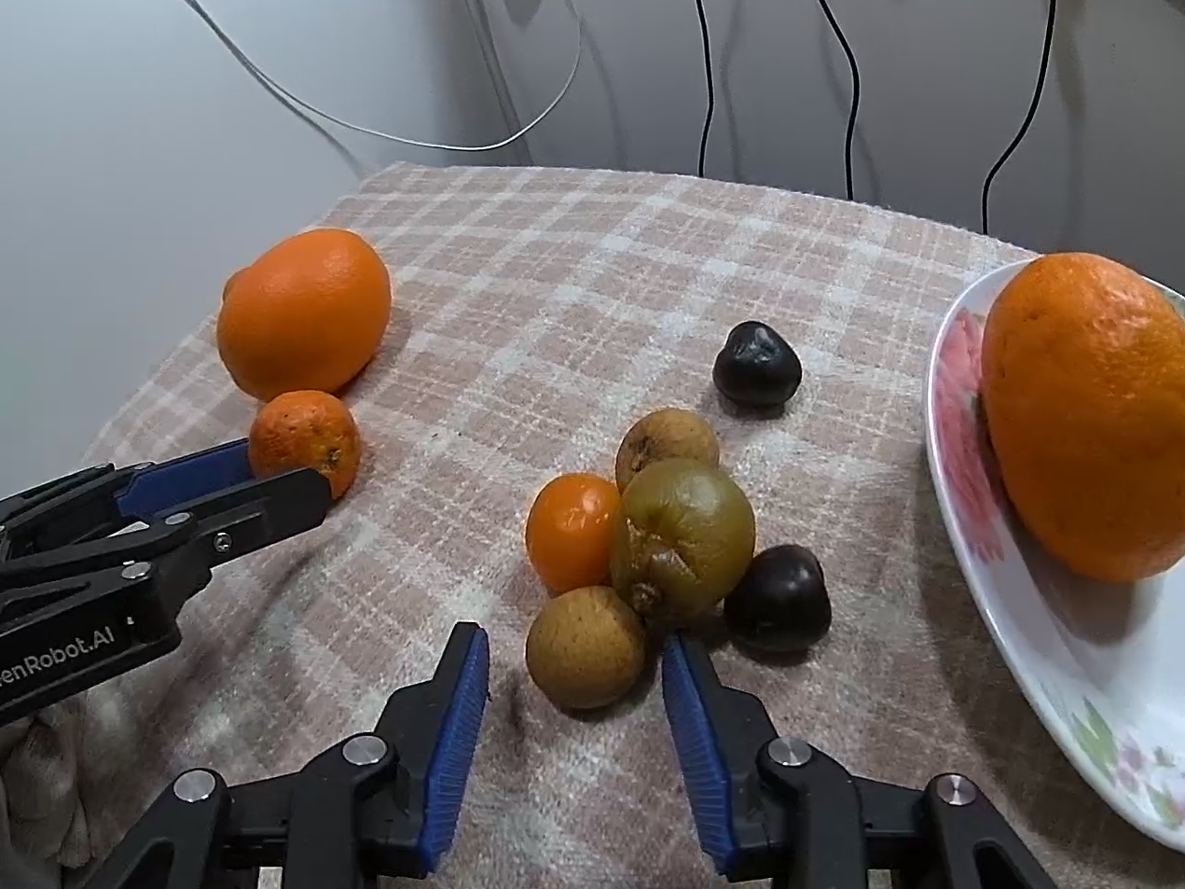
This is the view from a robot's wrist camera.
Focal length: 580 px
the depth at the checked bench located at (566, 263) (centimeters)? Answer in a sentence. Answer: From the viewpoint of this photo, the checked bench located at (566, 263) is 23.0 centimeters away.
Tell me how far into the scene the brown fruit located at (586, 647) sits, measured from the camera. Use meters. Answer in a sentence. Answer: Seen from the camera, the brown fruit located at (586, 647) lies at a depth of 0.113 meters.
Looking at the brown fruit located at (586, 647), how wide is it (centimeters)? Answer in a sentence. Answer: Measured across, the brown fruit located at (586, 647) comes to 2.6 centimeters.
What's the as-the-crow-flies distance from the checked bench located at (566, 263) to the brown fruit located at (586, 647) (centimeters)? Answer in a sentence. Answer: As the crow flies, the checked bench located at (566, 263) to the brown fruit located at (586, 647) is 17.4 centimeters.
